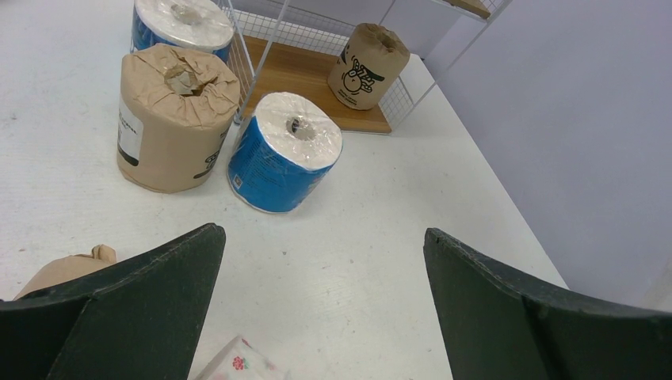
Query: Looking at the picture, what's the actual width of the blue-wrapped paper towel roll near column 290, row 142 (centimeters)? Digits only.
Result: 10.0
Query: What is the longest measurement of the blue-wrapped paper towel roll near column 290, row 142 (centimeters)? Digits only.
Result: 14.3
